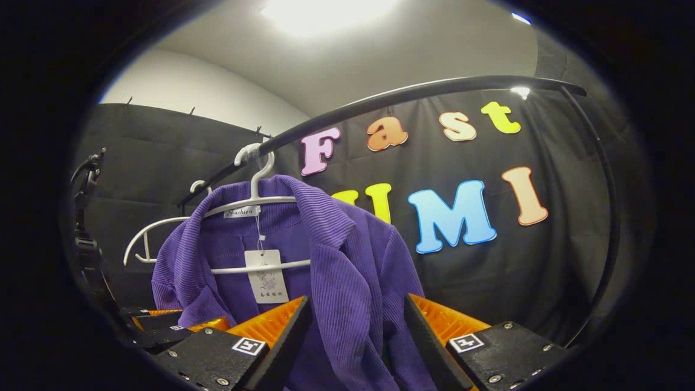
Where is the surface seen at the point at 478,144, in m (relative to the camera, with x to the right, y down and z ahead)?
(0.630, -0.298, 0.753)

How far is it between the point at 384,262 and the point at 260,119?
2.250m

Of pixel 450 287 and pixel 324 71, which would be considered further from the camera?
pixel 324 71

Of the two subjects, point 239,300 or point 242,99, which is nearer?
point 239,300

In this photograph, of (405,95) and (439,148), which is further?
(439,148)

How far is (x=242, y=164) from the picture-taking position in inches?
10.12

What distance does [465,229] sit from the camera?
2.216 ft

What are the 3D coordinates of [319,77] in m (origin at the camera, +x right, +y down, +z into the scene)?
(-0.329, -1.503, 1.766)

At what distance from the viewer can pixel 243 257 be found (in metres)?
0.223

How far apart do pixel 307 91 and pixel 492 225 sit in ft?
7.730

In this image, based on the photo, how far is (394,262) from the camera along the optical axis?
0.798 feet

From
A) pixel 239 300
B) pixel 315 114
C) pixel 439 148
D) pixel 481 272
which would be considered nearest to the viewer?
pixel 239 300

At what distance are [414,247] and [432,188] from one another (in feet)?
1.004

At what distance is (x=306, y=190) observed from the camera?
0.227m

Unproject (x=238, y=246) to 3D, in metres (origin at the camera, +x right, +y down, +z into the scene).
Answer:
(-0.151, 0.076, 0.226)

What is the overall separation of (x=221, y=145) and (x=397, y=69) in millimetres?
1963

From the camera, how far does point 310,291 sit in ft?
0.723

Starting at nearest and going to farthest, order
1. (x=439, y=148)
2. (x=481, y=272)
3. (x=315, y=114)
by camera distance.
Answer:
(x=481, y=272) → (x=439, y=148) → (x=315, y=114)

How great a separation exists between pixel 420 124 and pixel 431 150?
8.10 inches

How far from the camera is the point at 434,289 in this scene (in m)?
0.650

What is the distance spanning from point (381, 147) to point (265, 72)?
170.1 cm

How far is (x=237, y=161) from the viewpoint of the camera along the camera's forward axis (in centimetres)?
24.4

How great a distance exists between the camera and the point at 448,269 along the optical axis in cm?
65.5
